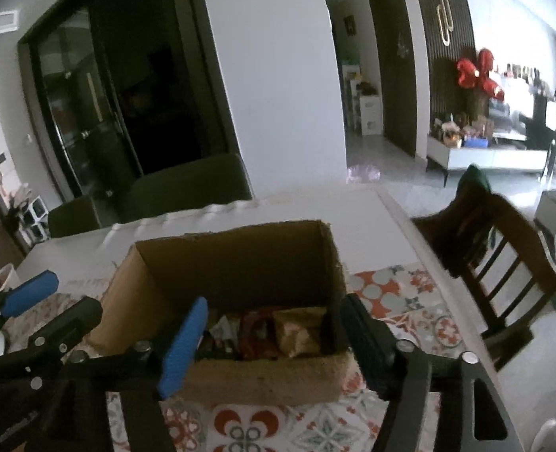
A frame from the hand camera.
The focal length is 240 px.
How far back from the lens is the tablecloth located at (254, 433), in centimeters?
around 19.7 centimeters
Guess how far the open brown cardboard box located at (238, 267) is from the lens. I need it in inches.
around 10.9 inches
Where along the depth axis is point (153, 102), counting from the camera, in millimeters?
around 1237 millimeters
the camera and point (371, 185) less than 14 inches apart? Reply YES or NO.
NO
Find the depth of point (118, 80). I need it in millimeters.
around 1088 millimeters
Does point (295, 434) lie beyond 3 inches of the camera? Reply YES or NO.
YES
